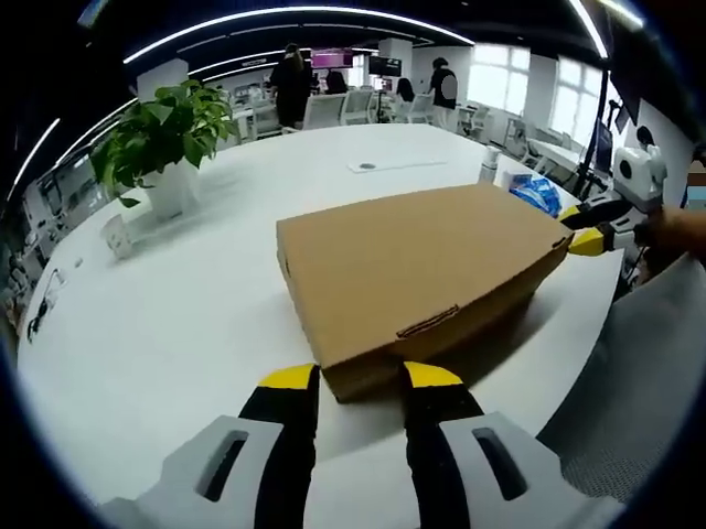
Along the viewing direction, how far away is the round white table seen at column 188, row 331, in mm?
212 mm
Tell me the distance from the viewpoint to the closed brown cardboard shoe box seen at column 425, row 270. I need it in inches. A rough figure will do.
6 in
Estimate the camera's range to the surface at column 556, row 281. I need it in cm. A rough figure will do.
27 cm
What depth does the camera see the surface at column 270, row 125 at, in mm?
2431 mm
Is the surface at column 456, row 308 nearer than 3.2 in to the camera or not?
No
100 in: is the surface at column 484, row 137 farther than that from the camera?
Yes
